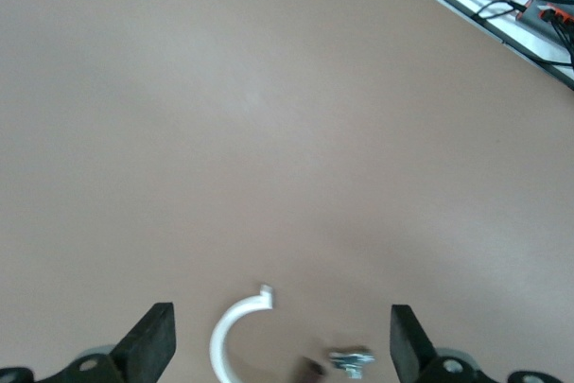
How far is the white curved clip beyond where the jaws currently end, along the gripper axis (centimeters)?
37.3 centimeters.
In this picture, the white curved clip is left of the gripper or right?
Left.
